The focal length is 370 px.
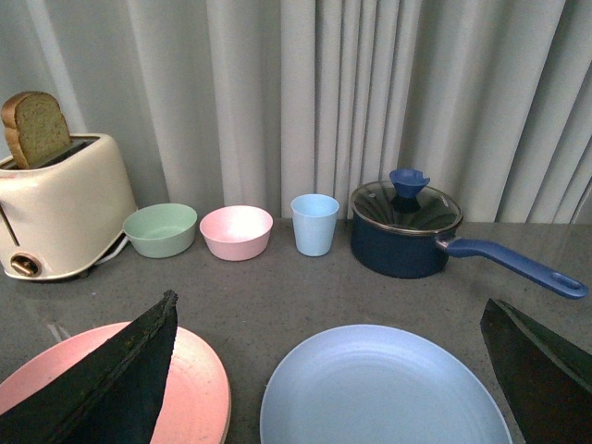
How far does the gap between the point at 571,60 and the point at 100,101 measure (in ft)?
2.48

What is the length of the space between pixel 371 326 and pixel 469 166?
0.41 meters

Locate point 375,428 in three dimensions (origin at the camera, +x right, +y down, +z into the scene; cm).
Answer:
(7.5, 19.3, 35.0)

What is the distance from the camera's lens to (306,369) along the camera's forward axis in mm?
396

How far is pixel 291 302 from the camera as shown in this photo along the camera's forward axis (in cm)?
51.3

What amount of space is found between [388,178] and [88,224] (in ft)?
1.63

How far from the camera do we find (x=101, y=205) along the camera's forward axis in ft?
1.90

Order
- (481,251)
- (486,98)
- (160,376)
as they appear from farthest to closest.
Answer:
(486,98) → (481,251) → (160,376)

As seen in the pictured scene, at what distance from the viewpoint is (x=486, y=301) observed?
517 mm

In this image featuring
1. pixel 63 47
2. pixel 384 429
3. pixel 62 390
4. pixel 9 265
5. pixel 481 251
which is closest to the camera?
pixel 62 390

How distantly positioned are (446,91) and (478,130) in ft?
0.36

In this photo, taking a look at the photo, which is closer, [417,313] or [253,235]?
[417,313]

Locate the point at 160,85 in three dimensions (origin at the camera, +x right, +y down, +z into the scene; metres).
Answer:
(-0.217, -0.226, 0.586)

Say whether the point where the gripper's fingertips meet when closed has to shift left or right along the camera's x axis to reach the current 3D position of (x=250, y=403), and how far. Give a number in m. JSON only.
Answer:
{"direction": "left", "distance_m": 0.055}

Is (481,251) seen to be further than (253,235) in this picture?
No

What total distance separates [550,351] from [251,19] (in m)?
0.58

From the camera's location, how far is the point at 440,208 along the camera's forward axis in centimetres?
56.5

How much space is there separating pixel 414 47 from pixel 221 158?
36.3 cm

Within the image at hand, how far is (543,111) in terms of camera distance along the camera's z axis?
60.2 centimetres

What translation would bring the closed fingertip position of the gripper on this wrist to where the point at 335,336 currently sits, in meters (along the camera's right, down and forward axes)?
(0.037, 0.104, 0.323)

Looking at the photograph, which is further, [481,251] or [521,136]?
[521,136]

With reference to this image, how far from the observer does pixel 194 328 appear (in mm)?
467

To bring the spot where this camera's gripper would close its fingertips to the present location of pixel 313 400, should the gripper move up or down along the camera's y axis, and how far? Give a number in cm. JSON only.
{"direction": "down", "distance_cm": 15.5}

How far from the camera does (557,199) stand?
26.88 inches

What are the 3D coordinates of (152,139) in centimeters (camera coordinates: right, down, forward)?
(-26.1, -15.9, 66.6)

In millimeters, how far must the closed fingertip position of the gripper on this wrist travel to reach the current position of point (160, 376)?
45

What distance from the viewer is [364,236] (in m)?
0.56
